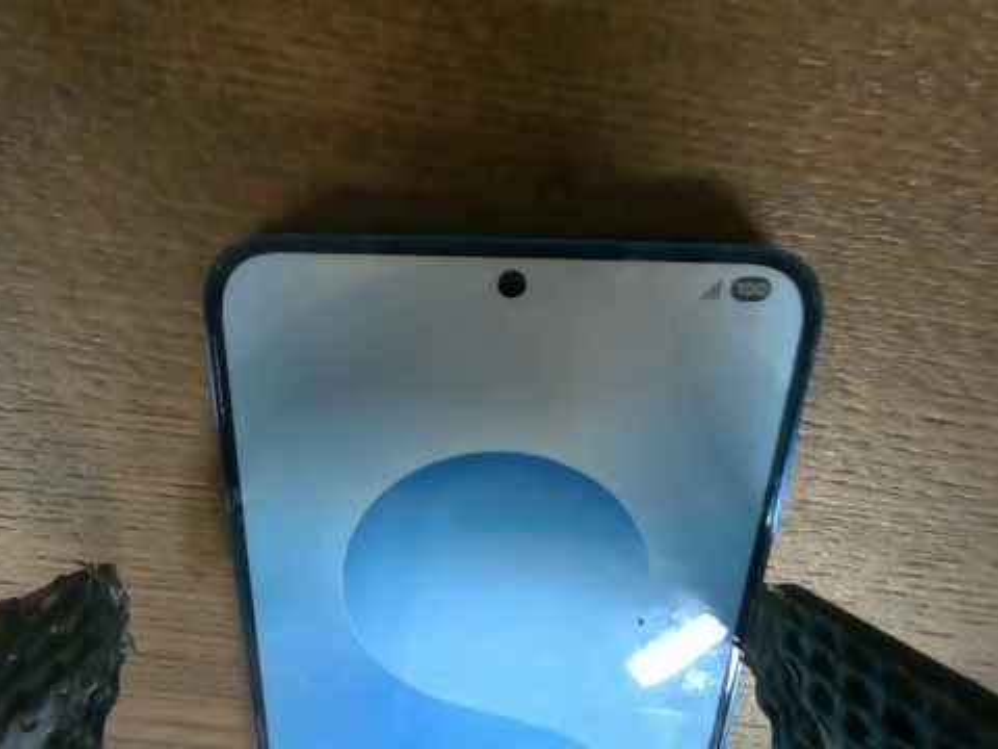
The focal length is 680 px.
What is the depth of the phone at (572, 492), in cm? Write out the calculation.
Real size ~ 7.8 cm
Opposite edges: (225, 492), (782, 492)
Size in the image = 782 - 225 = 557 px
Depth = focal length * real size / size in the image = 680 * 7.8 / 557 = 9.5 cm
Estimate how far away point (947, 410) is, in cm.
9.7
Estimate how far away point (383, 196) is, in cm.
8.7
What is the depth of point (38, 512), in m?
0.10
